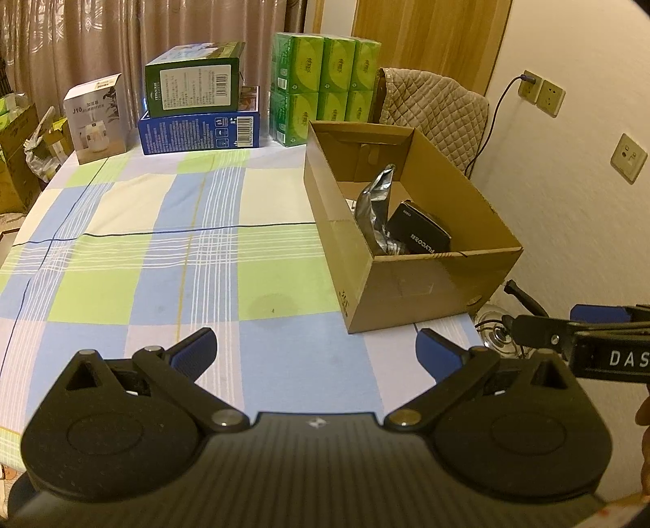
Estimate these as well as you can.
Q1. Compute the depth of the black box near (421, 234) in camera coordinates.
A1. 0.366 m

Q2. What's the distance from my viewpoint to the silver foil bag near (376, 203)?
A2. 0.386 m

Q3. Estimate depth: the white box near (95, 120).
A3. 0.499 m

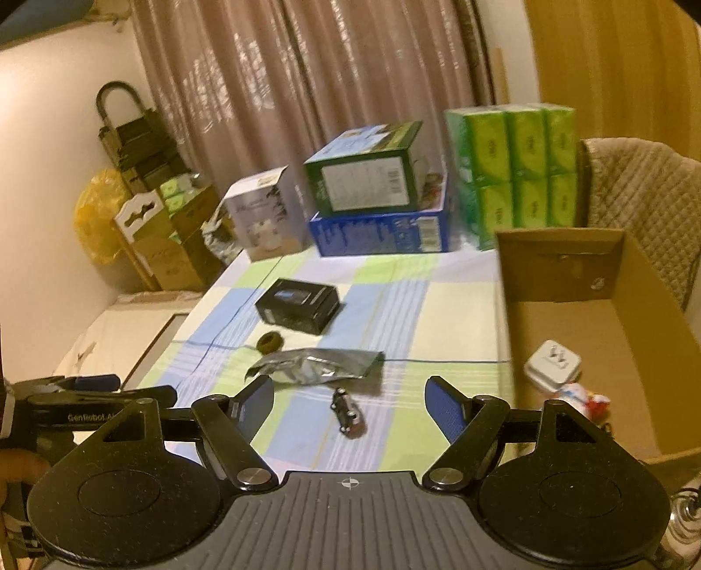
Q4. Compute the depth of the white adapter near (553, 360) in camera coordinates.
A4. 0.336 m

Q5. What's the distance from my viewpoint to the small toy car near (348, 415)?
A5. 0.368 m

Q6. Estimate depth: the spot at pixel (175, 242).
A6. 1.204 m

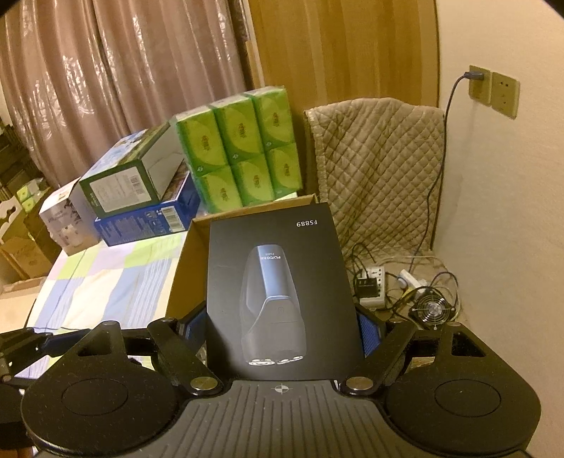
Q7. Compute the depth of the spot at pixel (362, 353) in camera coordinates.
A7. 0.103 m

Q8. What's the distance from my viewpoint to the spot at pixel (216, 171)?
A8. 0.560 m

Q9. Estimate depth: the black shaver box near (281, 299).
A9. 0.121 m

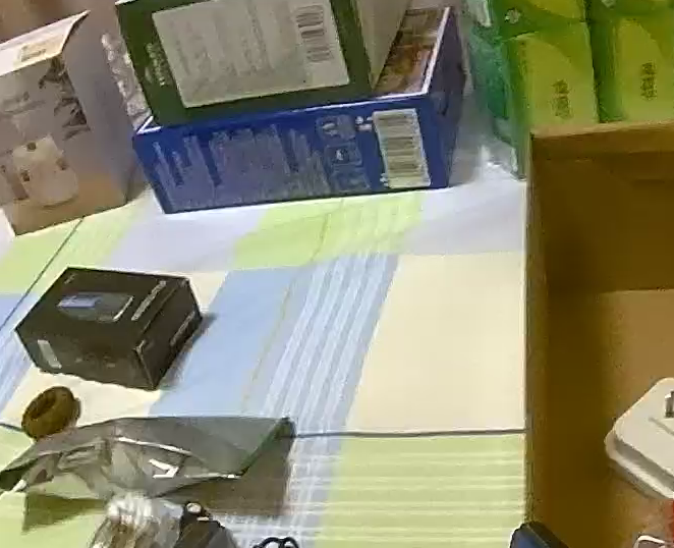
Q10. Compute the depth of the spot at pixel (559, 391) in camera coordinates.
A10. 0.440 m

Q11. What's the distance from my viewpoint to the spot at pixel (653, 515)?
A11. 0.358 m

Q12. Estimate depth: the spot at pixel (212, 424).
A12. 0.453 m

